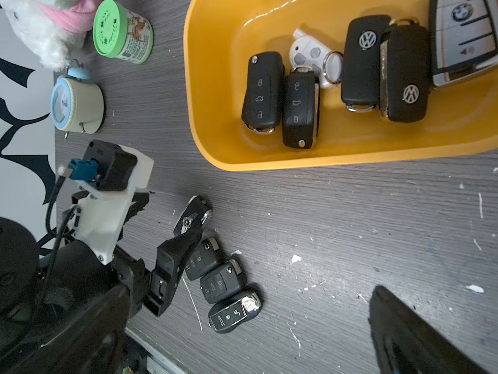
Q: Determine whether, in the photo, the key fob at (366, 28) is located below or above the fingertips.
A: above
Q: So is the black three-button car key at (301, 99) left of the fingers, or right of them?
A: right
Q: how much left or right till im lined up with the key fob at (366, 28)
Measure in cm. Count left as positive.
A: -8.5
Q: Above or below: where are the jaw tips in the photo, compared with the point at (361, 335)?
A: above
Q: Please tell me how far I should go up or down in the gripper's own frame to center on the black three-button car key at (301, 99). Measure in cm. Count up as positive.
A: 3.4
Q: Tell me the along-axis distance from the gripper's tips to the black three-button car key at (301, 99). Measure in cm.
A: 15.2
